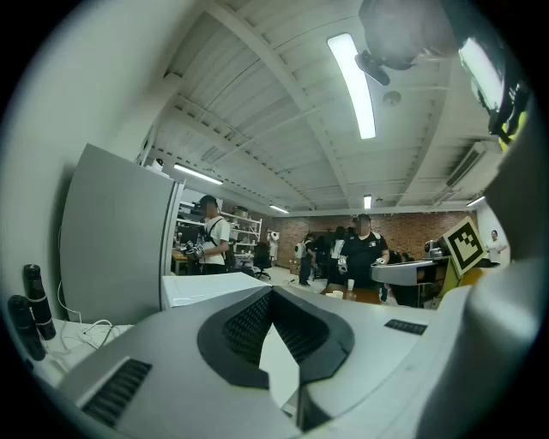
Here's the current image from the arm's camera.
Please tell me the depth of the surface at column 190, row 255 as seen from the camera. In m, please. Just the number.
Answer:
1.204
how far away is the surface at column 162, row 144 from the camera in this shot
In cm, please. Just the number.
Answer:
215.7
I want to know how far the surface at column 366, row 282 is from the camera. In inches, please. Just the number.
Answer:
52.3
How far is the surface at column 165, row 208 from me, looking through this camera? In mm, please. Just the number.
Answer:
561
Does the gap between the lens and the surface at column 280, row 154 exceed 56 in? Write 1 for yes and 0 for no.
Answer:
1
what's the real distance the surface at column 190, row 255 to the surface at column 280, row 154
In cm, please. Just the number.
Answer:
236.6
